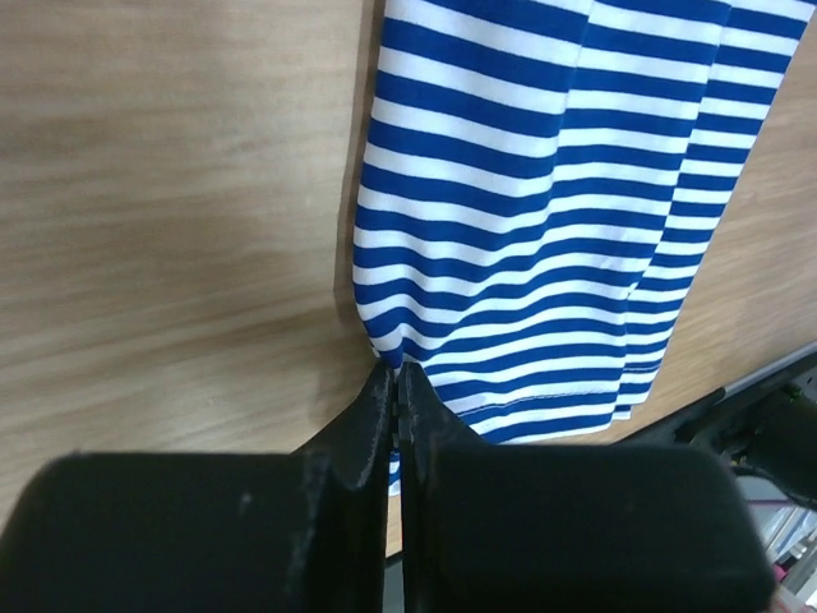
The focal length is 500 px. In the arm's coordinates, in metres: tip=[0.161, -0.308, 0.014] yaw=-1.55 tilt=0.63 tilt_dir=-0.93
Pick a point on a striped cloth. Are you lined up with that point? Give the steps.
Striped cloth: at (489, 243)
Spot straight below the gripper: (389, 361)
Error right in the image ≈ 0.022 m
Error up in the image ≈ 0.040 m
Image right, in the arm's axes = (cos(yaw), sin(yaw)) = (cos(-1.55), sin(-1.55)) = (0.021, -1.000)
Image up, in the arm's axes = (-sin(yaw), cos(yaw)) = (1.000, 0.021)
Move = error right × image right + error up × image up = 0.022 × (0.021, -1.000) + 0.040 × (1.000, 0.021) = (0.040, -0.021) m
New position = tip + move = (0.161, -0.308) + (0.040, -0.021) = (0.201, -0.329) m
Length of the move = √(0.040² + (-0.021)²) = 0.045 m
Lined up (within 0.02 m)? 0.045 ≥ 0.02, so no
